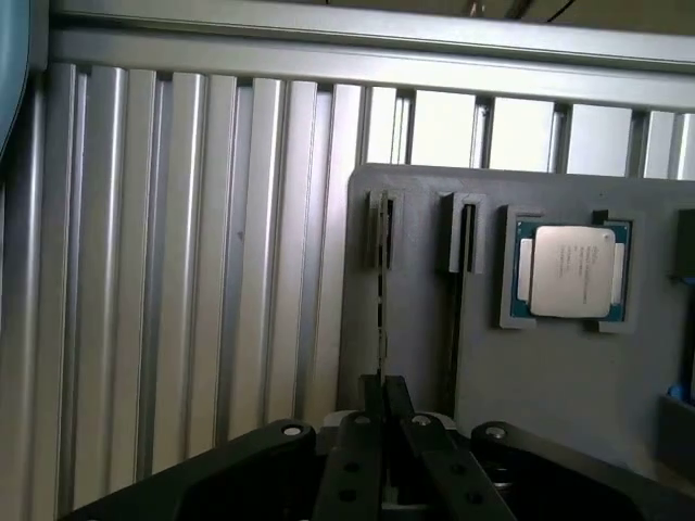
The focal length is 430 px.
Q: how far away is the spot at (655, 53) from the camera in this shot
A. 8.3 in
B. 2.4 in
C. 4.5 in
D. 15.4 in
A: A. 8.3 in
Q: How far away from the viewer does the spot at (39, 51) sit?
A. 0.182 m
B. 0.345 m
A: A. 0.182 m
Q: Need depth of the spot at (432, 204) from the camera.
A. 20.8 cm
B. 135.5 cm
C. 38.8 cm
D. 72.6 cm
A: A. 20.8 cm
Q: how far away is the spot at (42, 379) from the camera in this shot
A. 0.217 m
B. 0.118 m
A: A. 0.217 m
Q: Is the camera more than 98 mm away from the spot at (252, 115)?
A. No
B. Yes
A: B. Yes
